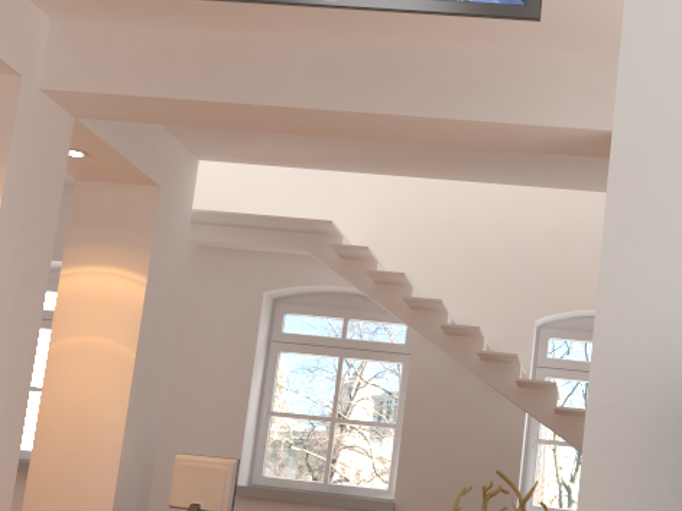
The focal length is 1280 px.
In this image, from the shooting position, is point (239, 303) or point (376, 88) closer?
point (376, 88)

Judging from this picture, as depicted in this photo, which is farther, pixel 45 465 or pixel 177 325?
pixel 177 325

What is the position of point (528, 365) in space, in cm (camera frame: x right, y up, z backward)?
(152, -90, -1030)

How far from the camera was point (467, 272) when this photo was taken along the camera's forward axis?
34.7ft

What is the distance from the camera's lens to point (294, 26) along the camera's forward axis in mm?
6860

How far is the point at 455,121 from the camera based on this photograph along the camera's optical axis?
6764 mm

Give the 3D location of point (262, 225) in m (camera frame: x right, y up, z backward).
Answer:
(-0.61, 0.23, -10.13)

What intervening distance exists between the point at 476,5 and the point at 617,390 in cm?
132

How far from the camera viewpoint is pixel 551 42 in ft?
21.5

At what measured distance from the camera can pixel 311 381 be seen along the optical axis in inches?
503

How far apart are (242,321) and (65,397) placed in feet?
7.24

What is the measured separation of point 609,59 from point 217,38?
211cm

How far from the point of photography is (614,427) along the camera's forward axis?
384cm

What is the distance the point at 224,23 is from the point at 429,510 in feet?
15.7

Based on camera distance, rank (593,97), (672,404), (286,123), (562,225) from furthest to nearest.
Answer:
(562,225) > (286,123) > (593,97) > (672,404)

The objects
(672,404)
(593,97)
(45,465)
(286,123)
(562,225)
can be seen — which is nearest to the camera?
(672,404)

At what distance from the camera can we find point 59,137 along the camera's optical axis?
7515 mm

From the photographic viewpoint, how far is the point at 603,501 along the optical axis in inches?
150

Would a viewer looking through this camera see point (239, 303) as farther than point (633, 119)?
Yes

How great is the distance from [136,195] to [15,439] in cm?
244

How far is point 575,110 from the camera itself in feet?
21.7

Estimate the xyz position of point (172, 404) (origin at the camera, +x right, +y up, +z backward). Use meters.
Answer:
(-1.40, -1.25, -10.81)

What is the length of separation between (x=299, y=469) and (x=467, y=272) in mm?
3189
